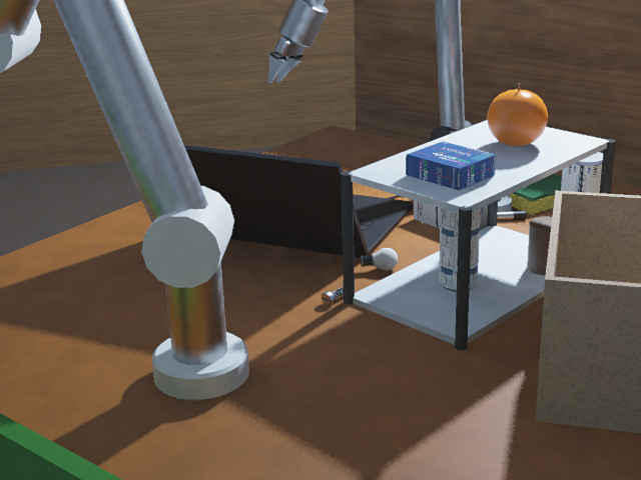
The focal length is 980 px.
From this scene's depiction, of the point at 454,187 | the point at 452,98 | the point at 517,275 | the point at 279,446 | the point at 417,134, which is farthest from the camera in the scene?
the point at 417,134

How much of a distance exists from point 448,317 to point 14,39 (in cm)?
62.2

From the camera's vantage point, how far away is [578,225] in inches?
47.92

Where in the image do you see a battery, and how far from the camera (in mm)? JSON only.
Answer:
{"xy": [511, 216], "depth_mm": 1565}

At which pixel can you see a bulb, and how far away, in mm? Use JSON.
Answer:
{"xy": [381, 259], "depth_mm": 1396}

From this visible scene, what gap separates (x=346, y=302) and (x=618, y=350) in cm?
42.2

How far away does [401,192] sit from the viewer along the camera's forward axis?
119.4cm

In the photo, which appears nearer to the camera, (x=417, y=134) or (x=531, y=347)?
(x=531, y=347)

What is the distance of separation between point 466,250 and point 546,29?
32.68 inches

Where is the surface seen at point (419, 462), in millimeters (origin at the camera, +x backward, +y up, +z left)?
(-992, -226, -100)

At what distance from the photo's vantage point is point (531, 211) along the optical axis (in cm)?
158.8

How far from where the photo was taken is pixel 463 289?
116.3 centimetres

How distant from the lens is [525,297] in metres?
1.302

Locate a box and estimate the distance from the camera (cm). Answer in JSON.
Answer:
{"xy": [450, 165], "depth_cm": 118.3}

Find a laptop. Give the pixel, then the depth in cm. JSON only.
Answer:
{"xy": [292, 201], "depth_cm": 139.5}

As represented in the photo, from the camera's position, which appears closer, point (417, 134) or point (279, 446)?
point (279, 446)

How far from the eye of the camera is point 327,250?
1471mm

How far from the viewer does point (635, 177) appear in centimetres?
180.8

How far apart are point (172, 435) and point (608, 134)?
111.0cm

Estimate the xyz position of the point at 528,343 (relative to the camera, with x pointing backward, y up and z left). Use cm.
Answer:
(-120.7, -12.8, -25.7)

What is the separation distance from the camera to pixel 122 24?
0.981 metres
